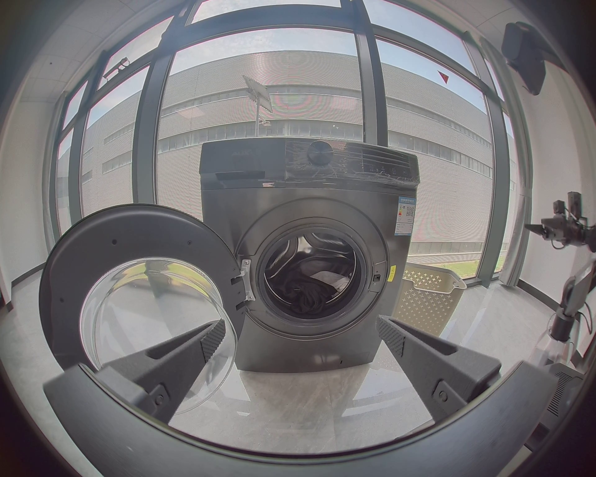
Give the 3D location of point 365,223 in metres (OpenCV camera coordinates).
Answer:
(0.182, -0.040, 0.413)

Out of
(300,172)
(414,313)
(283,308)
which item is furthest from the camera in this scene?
(414,313)

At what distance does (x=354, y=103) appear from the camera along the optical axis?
0.805m

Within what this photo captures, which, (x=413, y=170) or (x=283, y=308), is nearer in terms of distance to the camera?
(x=413, y=170)

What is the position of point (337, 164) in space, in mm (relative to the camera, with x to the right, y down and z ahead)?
(97, -176, 361)

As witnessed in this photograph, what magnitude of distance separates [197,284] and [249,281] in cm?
18.2

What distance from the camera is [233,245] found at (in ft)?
1.348

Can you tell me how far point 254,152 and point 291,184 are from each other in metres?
0.118

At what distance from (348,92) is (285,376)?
1585 mm

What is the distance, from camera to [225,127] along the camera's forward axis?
871 millimetres

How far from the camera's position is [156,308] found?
207 millimetres

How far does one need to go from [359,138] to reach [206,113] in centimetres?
103.5

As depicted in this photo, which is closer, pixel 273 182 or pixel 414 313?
pixel 273 182

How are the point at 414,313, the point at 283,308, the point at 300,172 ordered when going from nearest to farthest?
the point at 300,172, the point at 283,308, the point at 414,313

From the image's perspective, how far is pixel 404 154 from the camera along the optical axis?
0.367m

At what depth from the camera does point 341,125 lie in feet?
2.773

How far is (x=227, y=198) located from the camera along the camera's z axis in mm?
375

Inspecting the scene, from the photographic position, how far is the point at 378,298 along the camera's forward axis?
479 millimetres

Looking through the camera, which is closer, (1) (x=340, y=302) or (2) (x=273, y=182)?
(2) (x=273, y=182)

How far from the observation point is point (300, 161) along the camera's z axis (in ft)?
1.164

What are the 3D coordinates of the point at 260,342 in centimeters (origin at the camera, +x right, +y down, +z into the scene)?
(-12.9, 36.8, 50.0)

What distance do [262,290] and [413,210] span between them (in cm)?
50.1

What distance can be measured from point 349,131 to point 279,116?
43.4cm
